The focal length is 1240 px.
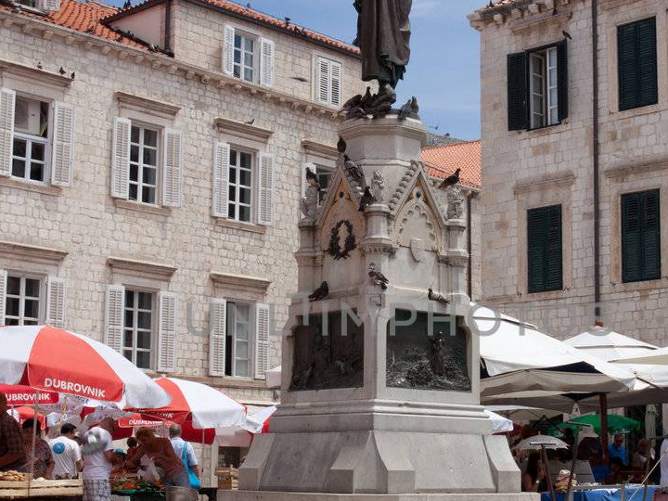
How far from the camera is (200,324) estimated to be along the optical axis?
96.2ft

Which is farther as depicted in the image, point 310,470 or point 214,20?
point 214,20

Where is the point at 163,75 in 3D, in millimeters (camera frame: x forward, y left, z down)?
(29454, 3945, -4056)

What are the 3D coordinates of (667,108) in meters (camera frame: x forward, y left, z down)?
(25.44, -6.86, -2.93)

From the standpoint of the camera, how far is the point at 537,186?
89.5 feet

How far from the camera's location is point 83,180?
27754 millimetres

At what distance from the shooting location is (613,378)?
1522 cm

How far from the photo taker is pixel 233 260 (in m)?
30.5

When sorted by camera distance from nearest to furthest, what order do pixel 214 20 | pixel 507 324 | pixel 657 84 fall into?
1. pixel 507 324
2. pixel 657 84
3. pixel 214 20

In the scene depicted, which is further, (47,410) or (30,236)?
(30,236)

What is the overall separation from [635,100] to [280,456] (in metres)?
17.0

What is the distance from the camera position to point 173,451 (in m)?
16.9

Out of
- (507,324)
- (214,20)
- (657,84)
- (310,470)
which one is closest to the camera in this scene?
(310,470)

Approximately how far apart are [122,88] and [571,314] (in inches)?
445

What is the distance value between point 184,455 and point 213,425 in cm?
112

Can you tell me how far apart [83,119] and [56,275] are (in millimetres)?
3590

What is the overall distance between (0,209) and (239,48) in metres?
8.08

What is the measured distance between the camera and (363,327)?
11.1 meters

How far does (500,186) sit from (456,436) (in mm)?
17398

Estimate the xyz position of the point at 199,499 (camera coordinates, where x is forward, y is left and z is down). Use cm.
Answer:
(1679, 182, 337)

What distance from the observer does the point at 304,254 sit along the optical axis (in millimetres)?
11894

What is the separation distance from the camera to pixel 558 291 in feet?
87.0
